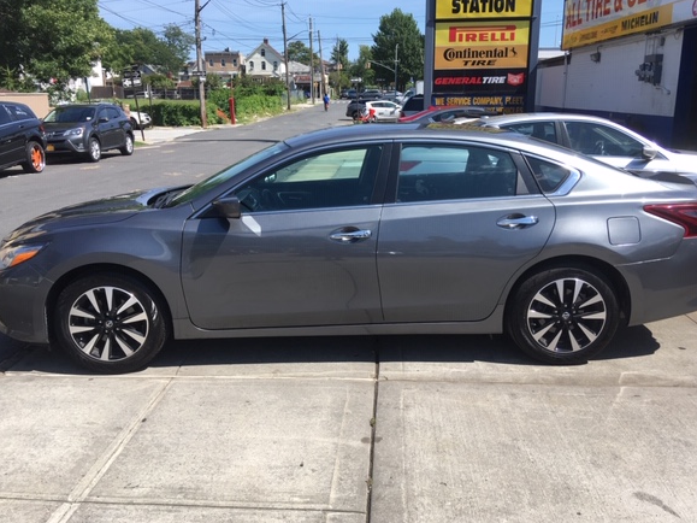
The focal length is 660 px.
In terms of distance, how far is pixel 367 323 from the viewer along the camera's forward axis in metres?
4.33

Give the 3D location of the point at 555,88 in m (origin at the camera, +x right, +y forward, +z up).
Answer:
(6.98, 22.24, 5.82)

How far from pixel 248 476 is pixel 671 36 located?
42.9 feet

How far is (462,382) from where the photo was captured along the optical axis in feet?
13.9

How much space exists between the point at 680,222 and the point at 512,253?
1198 mm

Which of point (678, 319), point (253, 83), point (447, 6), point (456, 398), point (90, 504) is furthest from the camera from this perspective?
point (253, 83)

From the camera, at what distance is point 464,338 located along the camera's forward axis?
496 centimetres

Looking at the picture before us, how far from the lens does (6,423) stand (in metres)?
3.76

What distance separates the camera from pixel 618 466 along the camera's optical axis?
329 centimetres

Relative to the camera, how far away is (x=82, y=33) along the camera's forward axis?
2726 cm

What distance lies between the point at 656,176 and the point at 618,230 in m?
0.91

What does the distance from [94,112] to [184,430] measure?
17940 mm

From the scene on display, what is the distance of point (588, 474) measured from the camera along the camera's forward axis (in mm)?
3229

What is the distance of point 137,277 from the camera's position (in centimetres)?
424

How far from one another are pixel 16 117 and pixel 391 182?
13644 millimetres

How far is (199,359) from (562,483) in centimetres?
256

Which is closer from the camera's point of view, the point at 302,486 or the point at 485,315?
the point at 302,486

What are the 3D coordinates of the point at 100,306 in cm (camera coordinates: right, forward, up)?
(-160, 423, -29)

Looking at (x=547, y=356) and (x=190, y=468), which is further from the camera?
(x=547, y=356)

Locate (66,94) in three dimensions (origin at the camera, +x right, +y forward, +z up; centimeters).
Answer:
(-1310, 3038, 775)

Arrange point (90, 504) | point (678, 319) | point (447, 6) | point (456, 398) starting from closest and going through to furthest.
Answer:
1. point (90, 504)
2. point (456, 398)
3. point (678, 319)
4. point (447, 6)

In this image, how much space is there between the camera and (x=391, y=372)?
436 centimetres

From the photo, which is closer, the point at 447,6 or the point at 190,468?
the point at 190,468
